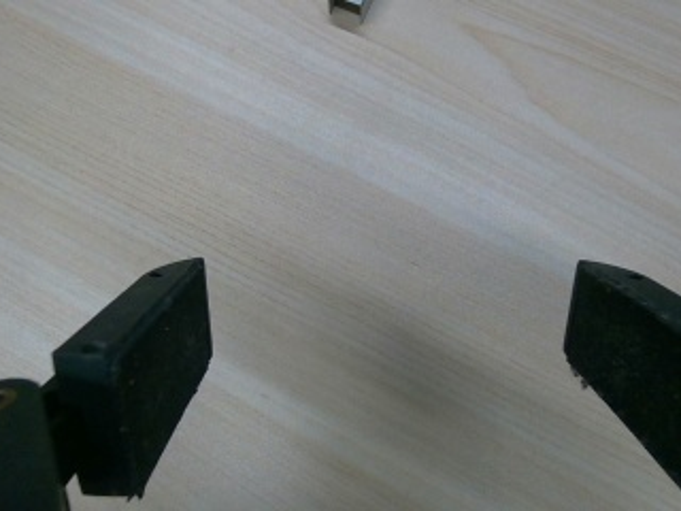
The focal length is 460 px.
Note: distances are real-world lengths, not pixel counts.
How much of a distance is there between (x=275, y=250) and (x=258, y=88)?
59mm

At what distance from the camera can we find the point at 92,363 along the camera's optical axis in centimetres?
6.3

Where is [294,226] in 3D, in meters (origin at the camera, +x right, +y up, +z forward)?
(-0.015, 0.010, 0.154)

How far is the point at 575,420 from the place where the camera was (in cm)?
14.0

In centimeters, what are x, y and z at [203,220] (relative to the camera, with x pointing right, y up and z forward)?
(-4.6, 1.2, 15.6)

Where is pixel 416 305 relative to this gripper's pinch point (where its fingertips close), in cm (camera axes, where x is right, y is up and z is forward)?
(1.3, -1.0, 3.6)

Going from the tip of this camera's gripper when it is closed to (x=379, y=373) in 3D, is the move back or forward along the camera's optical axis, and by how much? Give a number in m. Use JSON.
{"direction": "forward", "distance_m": 0.032}

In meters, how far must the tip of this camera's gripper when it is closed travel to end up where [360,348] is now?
0.041

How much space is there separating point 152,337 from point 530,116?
14.3cm

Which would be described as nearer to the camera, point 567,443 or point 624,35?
point 567,443

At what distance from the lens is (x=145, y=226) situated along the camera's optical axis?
156mm

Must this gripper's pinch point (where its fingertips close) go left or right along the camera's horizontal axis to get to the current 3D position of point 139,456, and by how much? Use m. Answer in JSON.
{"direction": "left", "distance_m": 0.041}

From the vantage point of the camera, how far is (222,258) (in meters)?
0.153

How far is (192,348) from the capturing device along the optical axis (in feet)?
0.290

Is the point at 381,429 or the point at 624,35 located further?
the point at 624,35

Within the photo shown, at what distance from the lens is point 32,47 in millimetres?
172

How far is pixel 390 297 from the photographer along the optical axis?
14.9 centimetres

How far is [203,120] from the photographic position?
163 mm

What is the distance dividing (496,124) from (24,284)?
0.168 meters

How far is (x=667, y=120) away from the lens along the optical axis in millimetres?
157

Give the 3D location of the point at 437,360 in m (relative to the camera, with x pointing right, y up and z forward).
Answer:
(0.030, -0.033, 0.144)

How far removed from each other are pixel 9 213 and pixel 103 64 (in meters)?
0.062

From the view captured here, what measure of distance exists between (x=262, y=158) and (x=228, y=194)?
17 mm
